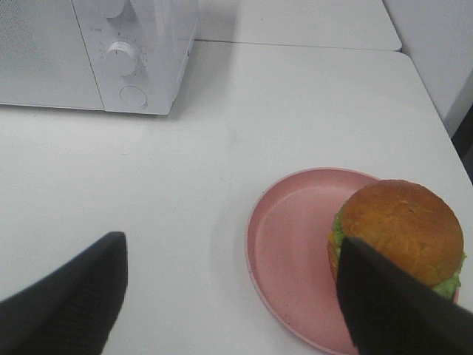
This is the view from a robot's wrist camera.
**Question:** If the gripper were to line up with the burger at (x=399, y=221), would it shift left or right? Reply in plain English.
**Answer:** To grasp the burger at (x=399, y=221), the jaws have to slide right.

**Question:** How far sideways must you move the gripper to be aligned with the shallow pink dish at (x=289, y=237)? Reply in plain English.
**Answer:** Taken left-right from the claw, the shallow pink dish at (x=289, y=237) is located 6.2 cm to the right.

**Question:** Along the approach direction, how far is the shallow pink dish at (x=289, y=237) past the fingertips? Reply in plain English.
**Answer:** Along where the gripper points, the separation between its tips and the shallow pink dish at (x=289, y=237) is 24.6 cm.

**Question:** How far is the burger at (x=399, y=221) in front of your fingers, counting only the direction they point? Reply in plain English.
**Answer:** Along where the gripper points, the separation between its tips and the burger at (x=399, y=221) is 15.9 cm.

